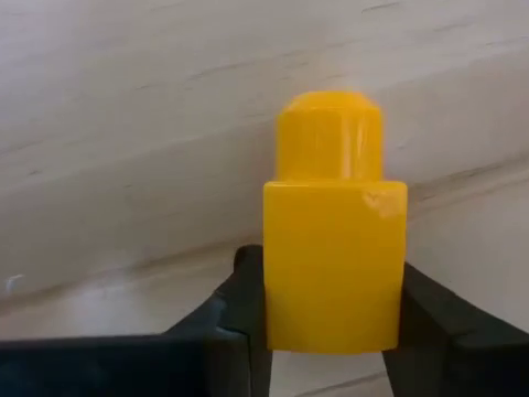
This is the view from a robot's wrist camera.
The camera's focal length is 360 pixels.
How much length does the yellow block have?
Answer: 6 centimeters
What distance separates the yellow block from the camera?
[1] 2 centimeters
[2] 4 centimeters
[3] 1 centimeter
[4] 8 centimeters
Answer: 4
how wide the yellow block is?
[1] 5 centimeters
[2] 3 centimeters
Answer: 2
